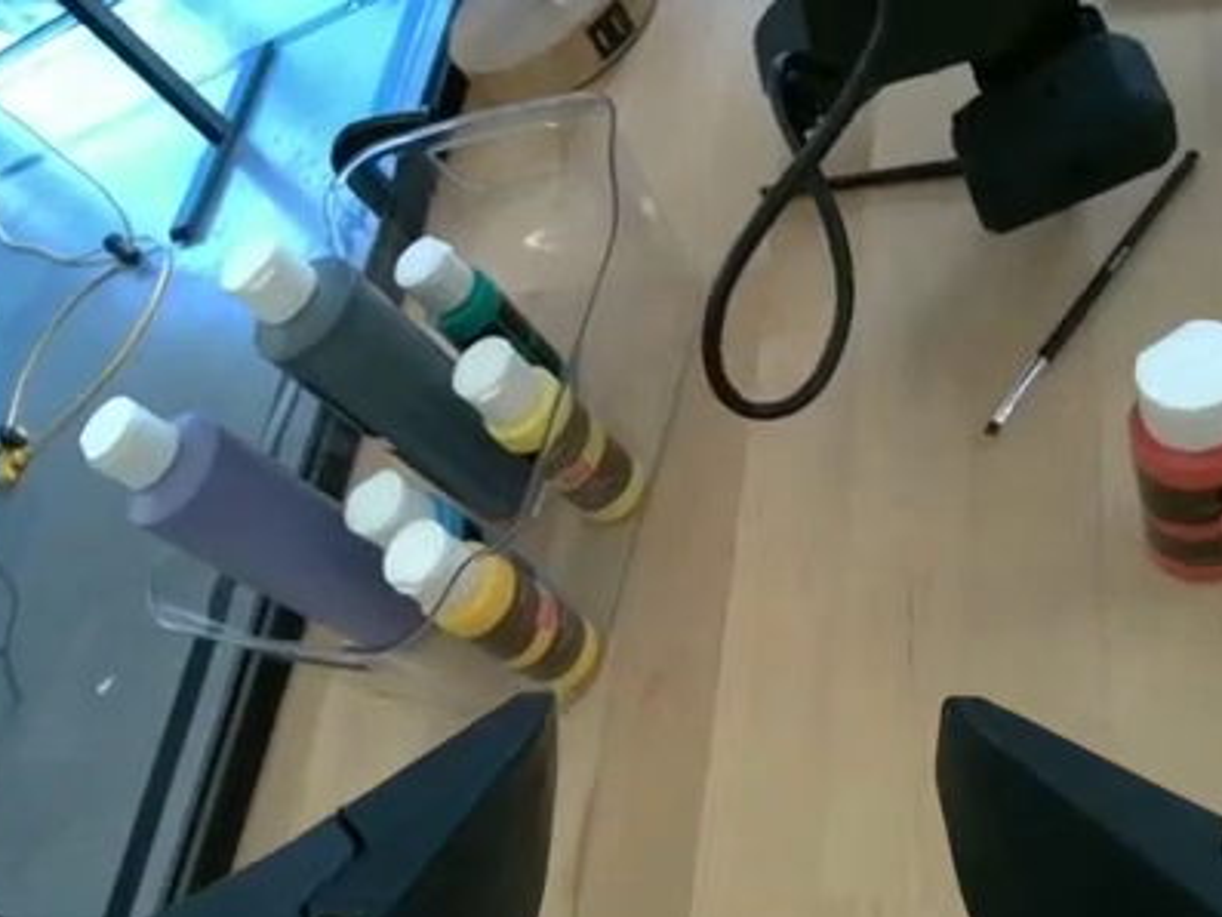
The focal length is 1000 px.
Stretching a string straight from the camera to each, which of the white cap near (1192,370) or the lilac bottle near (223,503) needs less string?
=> The white cap
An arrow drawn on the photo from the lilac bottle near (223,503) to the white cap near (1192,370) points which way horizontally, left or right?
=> Right
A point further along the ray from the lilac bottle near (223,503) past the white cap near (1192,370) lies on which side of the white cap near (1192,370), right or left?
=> Right
